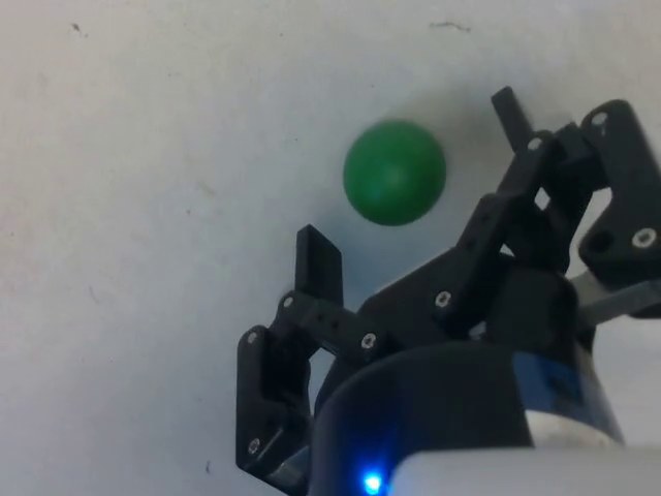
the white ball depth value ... No white ball in this image
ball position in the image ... (x=395, y=173)
